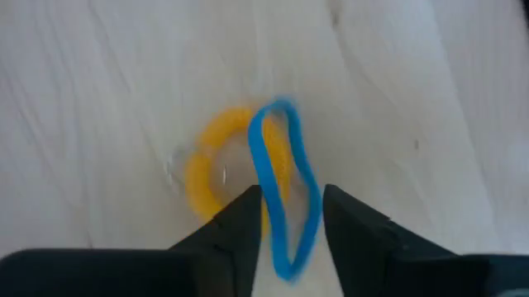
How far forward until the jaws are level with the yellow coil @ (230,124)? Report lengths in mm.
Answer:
19 mm
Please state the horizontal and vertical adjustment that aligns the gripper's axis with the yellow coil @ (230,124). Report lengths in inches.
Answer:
Left: 1.0 in and up: 1.0 in
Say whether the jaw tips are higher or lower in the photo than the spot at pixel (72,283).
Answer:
Higher
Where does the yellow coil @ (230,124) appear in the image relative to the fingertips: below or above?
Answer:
Above
